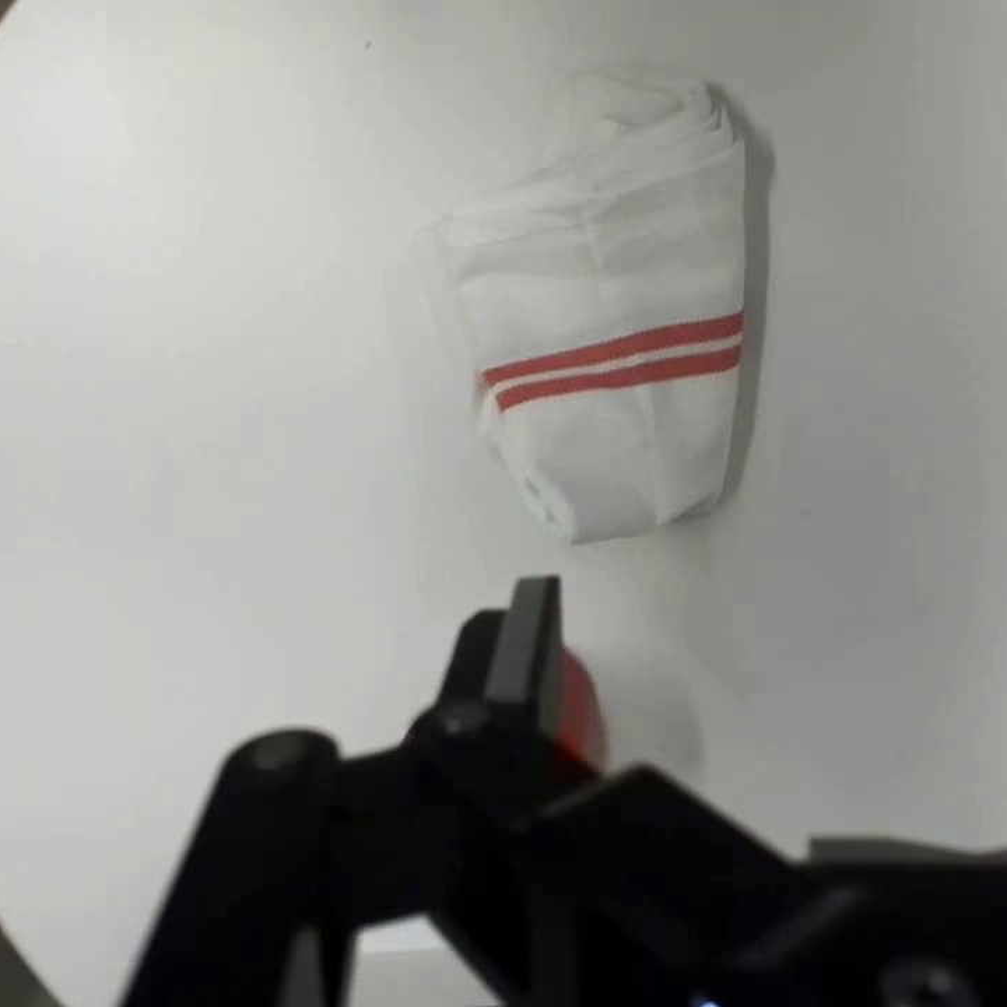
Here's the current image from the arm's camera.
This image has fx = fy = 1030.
Along whichever side is longest, how long is the white towel near (590, 260), in millimetres? Tell me briefly.
It measures roughly 207 millimetres.
Give me the width of the white towel near (590, 260), please. Report lengths in millimetres. Tell me briefly.
Best guess: 146 millimetres.
